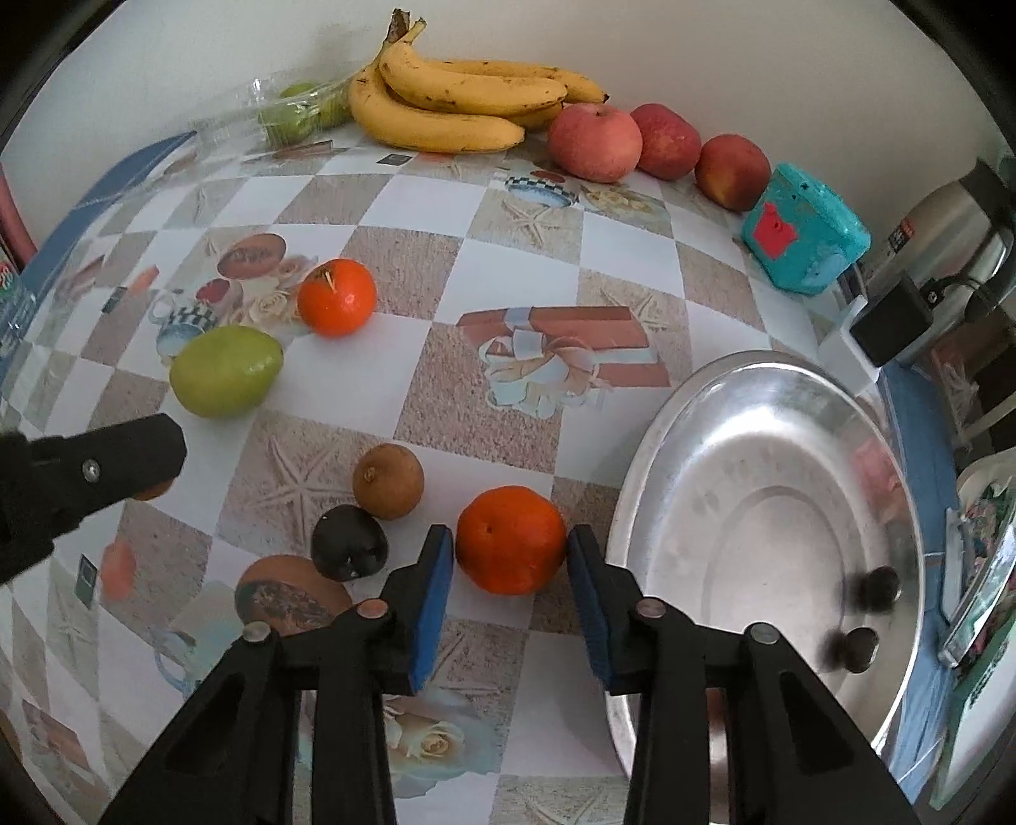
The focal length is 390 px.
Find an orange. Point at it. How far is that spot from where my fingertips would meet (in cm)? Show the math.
Where the fingertips would meet: at (509, 544), depth ≈ 12.9 cm
Orange: at (509, 537), depth ≈ 11.4 cm
Forward = object depth − fingertip depth = 11.4 − 12.9 = -1.5 cm
Right of the fingertips ≈ 0.0 cm
Down from the fingertips ≈ -0.6 cm
Total distance = √(forward² + right² + down²) = √((-1.5)² + 0.0² + (-0.6)²) = 1.6 cm
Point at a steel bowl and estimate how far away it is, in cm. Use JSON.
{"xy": [763, 494], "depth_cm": 16.5}
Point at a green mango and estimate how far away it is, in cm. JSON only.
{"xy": [223, 374], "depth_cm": 12.2}
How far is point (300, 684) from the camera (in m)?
0.061
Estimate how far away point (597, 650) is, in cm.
7.6
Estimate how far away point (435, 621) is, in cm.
8.4
